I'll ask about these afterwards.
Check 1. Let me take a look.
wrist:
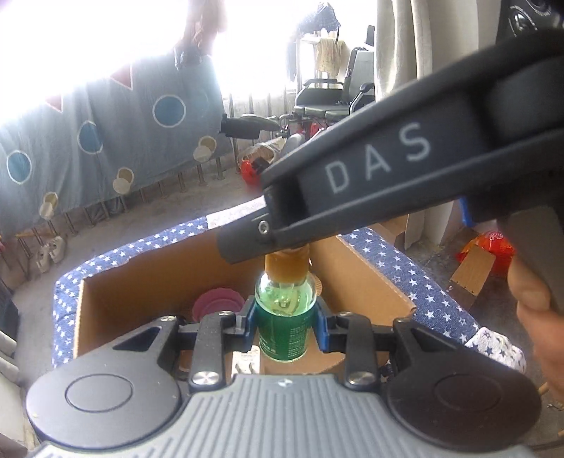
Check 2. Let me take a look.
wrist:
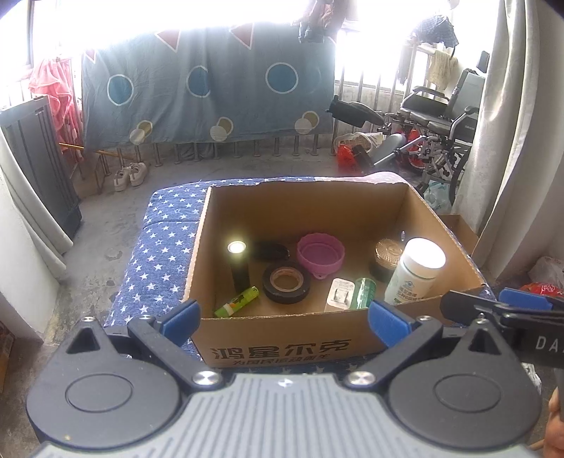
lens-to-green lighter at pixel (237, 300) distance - 333 millimetres.
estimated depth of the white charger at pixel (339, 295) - 304 millimetres.
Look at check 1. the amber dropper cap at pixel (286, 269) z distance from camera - 105 millimetres.
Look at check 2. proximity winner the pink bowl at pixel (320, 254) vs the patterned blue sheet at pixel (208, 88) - The pink bowl.
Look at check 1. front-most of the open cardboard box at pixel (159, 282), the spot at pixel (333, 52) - The open cardboard box at pixel (159, 282).
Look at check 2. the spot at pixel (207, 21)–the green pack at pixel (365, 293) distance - 1758 millimetres.
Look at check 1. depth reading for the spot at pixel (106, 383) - 50 millimetres.
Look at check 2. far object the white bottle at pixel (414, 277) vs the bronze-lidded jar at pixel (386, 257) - The bronze-lidded jar.
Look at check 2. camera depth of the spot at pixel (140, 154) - 1684 millimetres.
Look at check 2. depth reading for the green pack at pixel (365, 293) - 326 millimetres.
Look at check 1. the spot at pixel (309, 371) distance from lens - 280 millimetres.
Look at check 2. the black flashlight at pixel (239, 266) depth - 322 millimetres.
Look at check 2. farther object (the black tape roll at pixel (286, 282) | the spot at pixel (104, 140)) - The spot at pixel (104, 140).
